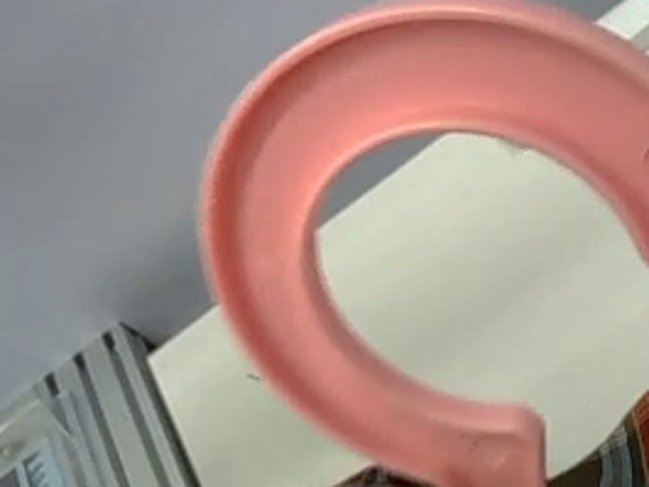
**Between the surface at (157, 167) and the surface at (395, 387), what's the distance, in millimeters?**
They're about 602 millimeters apart.

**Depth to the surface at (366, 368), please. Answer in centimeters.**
About 15 centimeters from the camera.

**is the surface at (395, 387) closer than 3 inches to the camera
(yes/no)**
no

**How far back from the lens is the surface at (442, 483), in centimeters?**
I'd say 15 centimeters.

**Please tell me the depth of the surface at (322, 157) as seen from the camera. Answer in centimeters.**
Its depth is about 14 centimeters.

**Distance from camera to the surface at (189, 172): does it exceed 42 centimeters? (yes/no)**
yes

